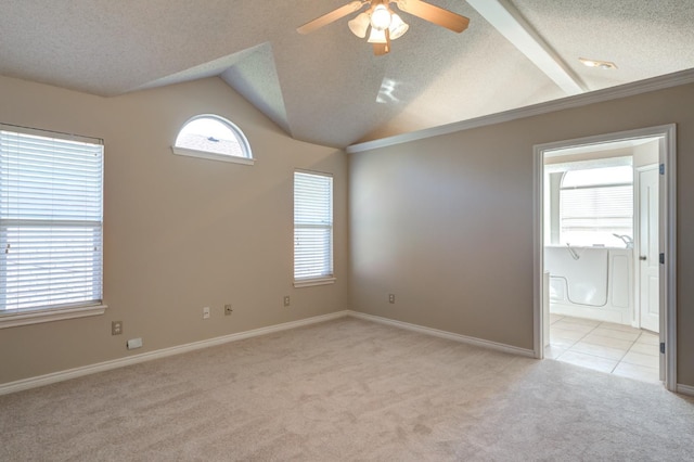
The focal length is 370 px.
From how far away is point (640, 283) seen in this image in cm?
477

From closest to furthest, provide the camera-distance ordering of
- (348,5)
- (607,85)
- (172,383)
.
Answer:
(348,5), (172,383), (607,85)

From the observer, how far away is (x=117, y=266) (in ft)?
11.3

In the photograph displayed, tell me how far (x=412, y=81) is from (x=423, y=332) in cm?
308

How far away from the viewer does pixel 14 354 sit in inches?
116

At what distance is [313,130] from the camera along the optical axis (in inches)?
190

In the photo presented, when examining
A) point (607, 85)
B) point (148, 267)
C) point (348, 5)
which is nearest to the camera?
point (348, 5)

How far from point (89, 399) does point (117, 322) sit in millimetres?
816

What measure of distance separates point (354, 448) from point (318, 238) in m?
3.40

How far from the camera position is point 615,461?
2037mm

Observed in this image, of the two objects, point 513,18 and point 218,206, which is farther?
point 218,206

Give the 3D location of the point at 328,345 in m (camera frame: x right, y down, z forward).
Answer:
(-0.21, 1.28, 4.09)

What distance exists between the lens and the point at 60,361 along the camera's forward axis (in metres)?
3.14

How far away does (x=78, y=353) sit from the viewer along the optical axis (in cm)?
323

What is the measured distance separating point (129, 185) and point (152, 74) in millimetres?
1056

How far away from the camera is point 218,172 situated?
13.6 feet

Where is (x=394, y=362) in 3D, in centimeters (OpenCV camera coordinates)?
(46, 128, 356)

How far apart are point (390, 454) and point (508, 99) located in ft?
15.4

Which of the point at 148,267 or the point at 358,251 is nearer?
the point at 148,267

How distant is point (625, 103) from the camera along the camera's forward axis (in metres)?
3.18

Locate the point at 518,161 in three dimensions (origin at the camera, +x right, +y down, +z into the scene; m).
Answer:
(1.80, -0.73, 3.83)

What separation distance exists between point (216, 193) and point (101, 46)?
5.64 ft

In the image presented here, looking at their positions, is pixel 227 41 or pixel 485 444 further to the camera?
pixel 227 41
